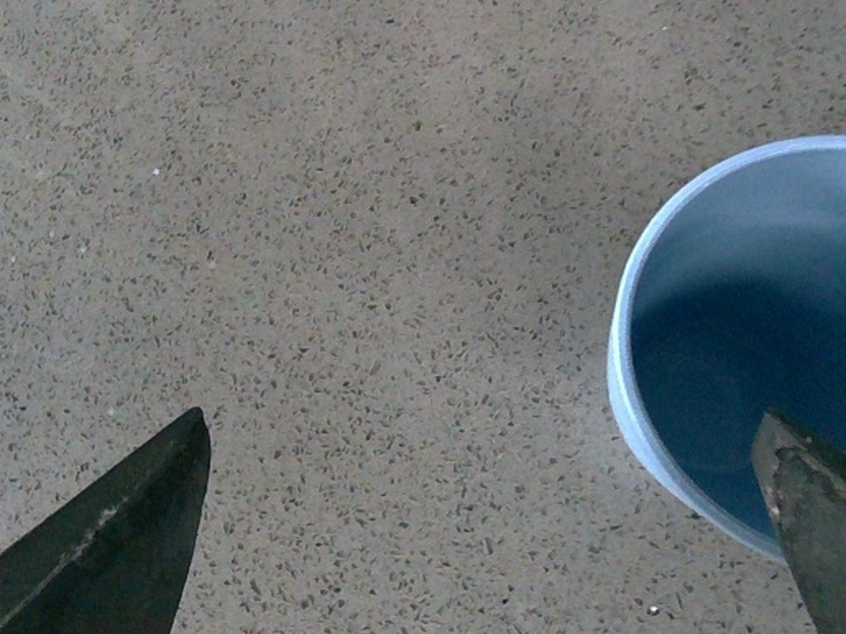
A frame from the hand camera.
Looking down the gripper's axis, how far ahead of the tips is the cup @ <776, 229>?
approx. 6 centimeters

Compute the x-y correction (gripper frame, no approach) needed to point the gripper at the cup @ <776, 229>.
right by 7 centimeters, then up by 1 centimeter

